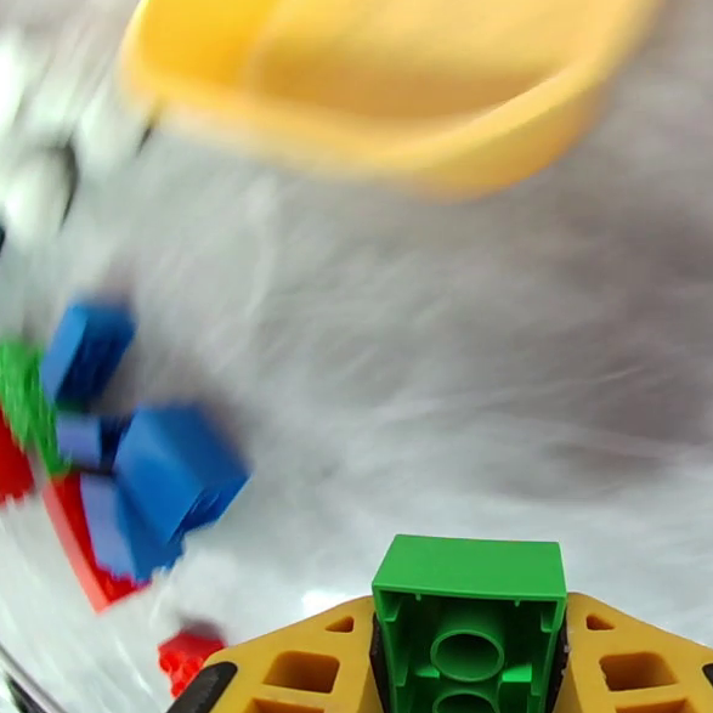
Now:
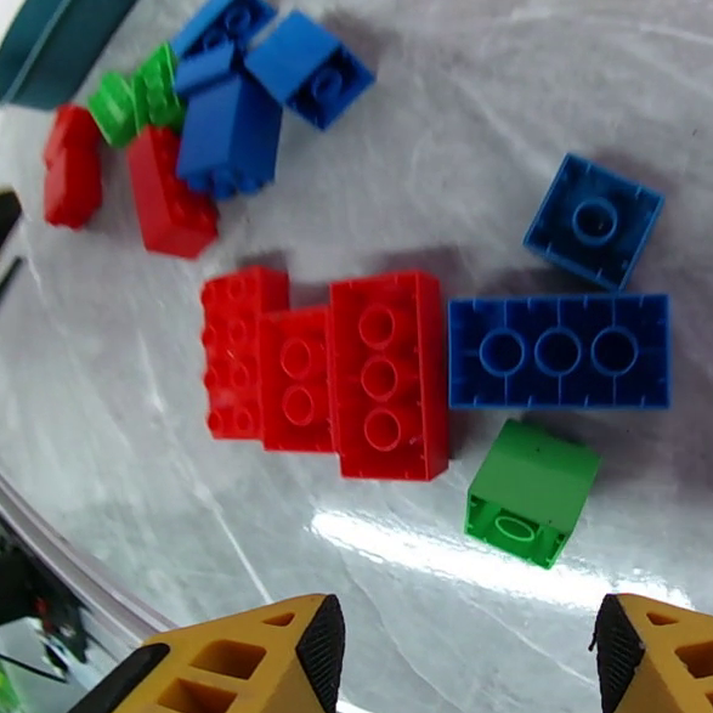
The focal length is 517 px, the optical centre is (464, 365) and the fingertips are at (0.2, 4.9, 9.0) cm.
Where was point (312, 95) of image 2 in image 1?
[195, 515]
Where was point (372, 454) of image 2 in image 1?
out of view
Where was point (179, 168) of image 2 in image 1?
[95, 552]
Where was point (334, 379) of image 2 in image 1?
out of view
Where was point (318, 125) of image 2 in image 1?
[211, 522]
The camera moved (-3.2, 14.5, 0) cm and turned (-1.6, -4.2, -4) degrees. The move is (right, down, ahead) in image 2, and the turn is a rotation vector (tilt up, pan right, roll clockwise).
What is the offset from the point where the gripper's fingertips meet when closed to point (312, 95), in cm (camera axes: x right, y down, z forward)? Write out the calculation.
In image 1: (195, 515)
Lens distortion: too large to triangulate
Depth by eye ≈ 17.0 cm
Right of the camera ≈ -5.8 cm
Down from the camera ≈ -10.4 cm
Offset = (right, down, depth) - fingertips = (-5.8, -10.4, 17.0) - (0.2, 4.9, 9.0) = (-6.0, -15.3, 8.0) cm
Would the fingertips close on that exact spot? no
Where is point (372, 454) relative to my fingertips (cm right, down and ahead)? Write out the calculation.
In image 1: out of view, so can't triangulate
Depth by eye ≈ 16.1 cm
Right of the camera ≈ -3.0 cm
Down from the camera ≈ 2.9 cm
Offset = (right, down, depth) - fingertips = (-3.0, 2.9, 16.1) - (0.2, 4.9, 9.0) = (-3.2, -2.0, 7.1) cm
Would the fingertips close on that exact spot? no
